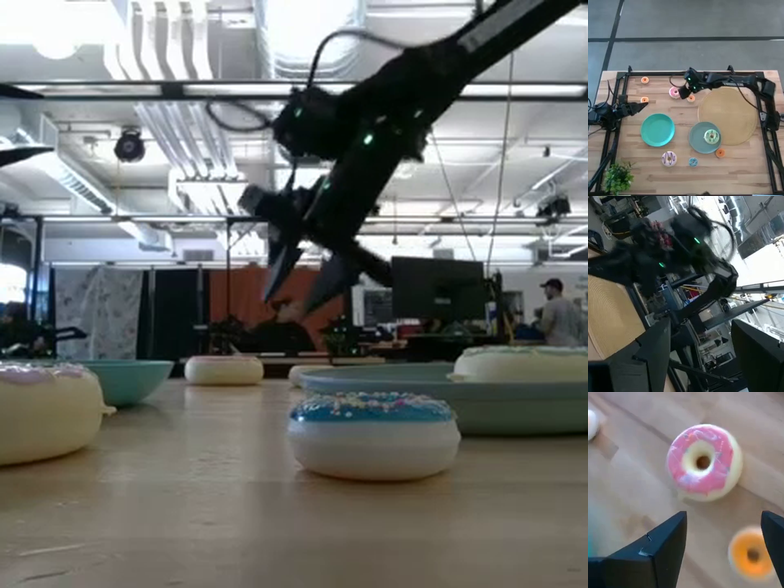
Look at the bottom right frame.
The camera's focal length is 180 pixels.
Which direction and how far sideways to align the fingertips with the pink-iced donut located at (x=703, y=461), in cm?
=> 1.9 centimeters to the left
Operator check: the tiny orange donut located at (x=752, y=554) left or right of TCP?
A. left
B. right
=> B.
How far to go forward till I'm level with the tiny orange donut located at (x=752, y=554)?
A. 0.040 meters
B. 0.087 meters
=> A.
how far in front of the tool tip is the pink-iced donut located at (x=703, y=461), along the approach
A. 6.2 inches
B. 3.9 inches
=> B.
